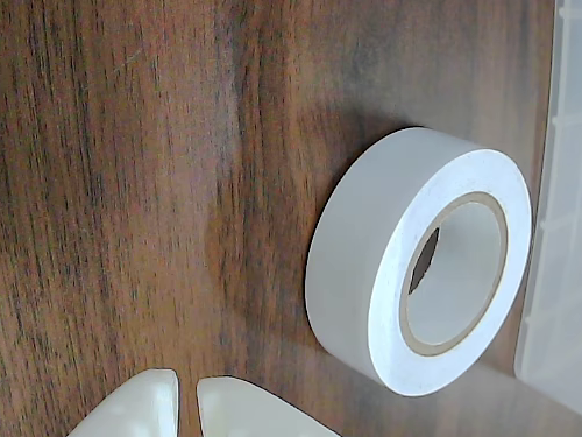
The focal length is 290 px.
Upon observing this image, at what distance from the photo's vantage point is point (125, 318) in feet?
0.442

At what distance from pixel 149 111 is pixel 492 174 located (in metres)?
0.207

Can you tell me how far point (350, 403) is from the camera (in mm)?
223

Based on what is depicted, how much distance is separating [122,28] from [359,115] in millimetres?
132

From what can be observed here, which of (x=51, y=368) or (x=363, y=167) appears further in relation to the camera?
(x=363, y=167)

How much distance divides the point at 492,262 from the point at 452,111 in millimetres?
115

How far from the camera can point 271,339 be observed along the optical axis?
180mm

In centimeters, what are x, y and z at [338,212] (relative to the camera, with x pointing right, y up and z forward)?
(2.8, 0.3, 18.0)

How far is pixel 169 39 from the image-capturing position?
126 millimetres

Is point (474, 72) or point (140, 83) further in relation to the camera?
point (474, 72)

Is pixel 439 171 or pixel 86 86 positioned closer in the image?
pixel 86 86

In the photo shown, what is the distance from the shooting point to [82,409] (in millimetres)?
131

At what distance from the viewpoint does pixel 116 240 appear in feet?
0.418

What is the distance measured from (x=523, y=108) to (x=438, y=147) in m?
0.146

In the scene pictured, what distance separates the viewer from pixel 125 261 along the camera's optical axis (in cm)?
13.1

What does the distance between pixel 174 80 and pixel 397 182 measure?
0.433 ft

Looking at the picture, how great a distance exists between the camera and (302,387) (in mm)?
198

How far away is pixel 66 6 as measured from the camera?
10.6cm

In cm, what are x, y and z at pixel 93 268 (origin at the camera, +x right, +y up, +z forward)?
(-9.3, -2.4, 12.4)

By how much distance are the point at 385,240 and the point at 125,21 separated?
16.2 centimetres

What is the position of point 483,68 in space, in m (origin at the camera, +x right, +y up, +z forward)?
(0.140, 0.110, 0.232)
